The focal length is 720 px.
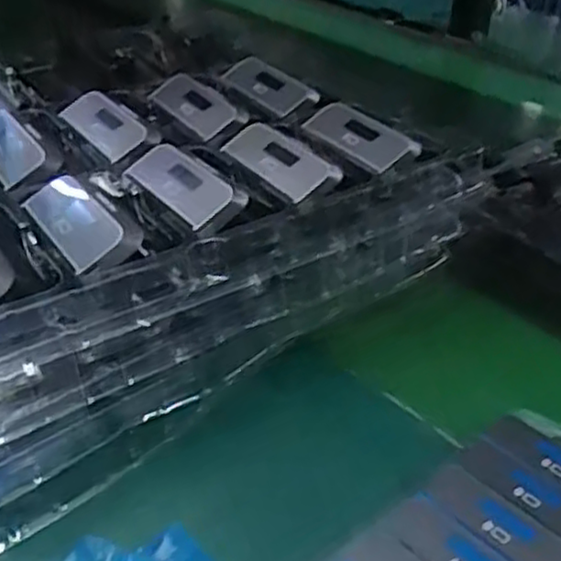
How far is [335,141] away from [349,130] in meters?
0.01

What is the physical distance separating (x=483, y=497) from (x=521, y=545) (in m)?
0.03

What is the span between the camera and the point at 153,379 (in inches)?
13.52

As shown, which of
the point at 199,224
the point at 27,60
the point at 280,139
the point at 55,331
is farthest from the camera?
the point at 27,60

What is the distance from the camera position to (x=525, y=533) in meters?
0.32

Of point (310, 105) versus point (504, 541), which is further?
point (310, 105)

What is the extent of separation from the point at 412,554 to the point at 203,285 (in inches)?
5.80

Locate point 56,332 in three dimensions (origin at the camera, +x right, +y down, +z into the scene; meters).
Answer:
(-0.095, 0.022, 0.305)

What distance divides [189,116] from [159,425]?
7.37 inches

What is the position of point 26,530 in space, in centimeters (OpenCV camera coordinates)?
(-11.3, 11.1, 32.3)

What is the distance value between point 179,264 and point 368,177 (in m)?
0.12

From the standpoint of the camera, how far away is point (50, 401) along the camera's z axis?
31.1cm

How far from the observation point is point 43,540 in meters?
0.32

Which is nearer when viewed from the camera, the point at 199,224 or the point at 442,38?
the point at 199,224

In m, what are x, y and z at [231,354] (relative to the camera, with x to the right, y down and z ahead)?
(-0.026, 0.039, 0.379)

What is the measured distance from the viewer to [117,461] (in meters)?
0.35

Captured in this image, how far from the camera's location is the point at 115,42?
554 mm

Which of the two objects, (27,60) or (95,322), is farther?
(27,60)

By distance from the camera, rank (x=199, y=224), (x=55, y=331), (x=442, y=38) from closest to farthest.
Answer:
(x=55, y=331), (x=199, y=224), (x=442, y=38)

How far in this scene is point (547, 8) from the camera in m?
1.34

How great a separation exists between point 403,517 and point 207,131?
0.795 feet

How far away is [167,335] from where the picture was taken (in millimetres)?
349

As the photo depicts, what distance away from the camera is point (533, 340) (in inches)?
19.30
